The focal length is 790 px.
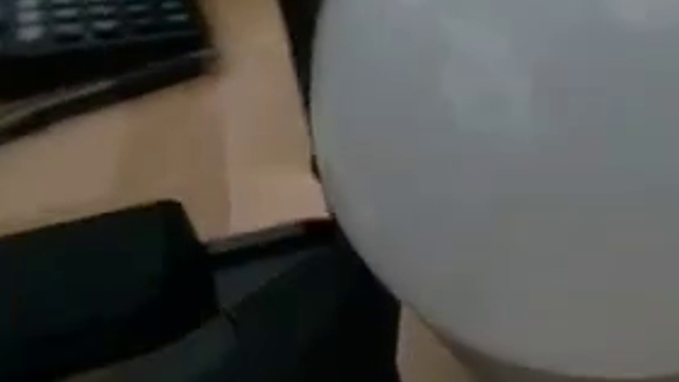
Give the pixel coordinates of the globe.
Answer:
[443, 325]

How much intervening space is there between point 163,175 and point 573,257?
282 mm

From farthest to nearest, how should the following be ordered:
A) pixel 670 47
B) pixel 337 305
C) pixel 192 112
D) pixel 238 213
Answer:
pixel 192 112, pixel 238 213, pixel 337 305, pixel 670 47

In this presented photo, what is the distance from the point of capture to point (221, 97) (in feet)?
1.234

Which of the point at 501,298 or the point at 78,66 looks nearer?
the point at 501,298

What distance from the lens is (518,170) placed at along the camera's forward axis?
6.3 cm

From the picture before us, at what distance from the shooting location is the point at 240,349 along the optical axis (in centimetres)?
7.2

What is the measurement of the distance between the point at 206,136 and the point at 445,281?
0.948 feet

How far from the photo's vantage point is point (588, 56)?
59 millimetres

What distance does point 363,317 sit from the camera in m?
0.089

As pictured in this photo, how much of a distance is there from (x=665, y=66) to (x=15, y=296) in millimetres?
128

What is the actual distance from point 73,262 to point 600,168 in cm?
12.0

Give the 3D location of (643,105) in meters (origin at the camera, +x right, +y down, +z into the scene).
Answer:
(0.023, -0.006, 0.057)

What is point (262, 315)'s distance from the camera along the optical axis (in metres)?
0.078

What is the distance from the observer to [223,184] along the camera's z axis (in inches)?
12.48

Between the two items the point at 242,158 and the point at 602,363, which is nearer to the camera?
the point at 602,363

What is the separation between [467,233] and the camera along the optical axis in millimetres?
66

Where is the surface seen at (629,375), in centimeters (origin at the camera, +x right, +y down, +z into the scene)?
(2.4, 1.5, 6.4)
